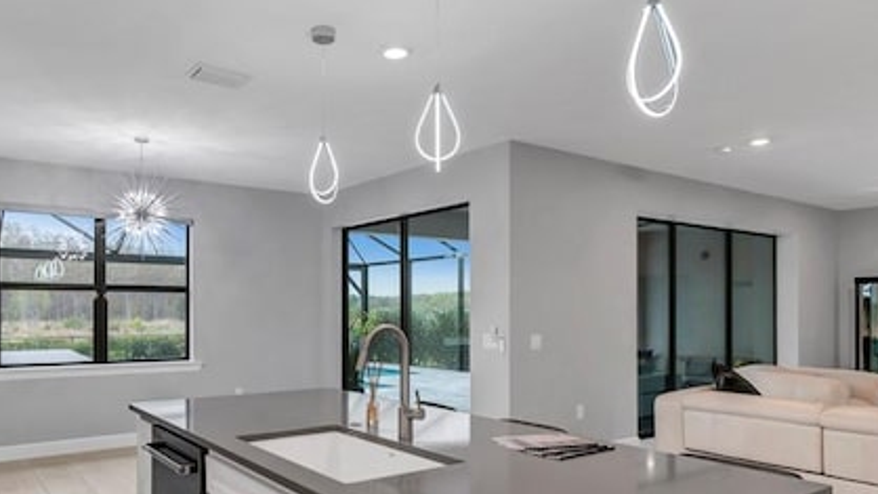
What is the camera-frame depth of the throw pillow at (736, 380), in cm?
461.3
